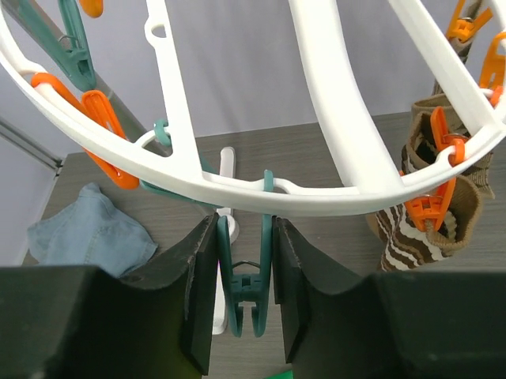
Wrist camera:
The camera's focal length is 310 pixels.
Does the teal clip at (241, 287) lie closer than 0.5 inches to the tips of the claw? no
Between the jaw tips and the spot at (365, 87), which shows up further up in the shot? the spot at (365, 87)
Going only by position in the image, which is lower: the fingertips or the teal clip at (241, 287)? the teal clip at (241, 287)
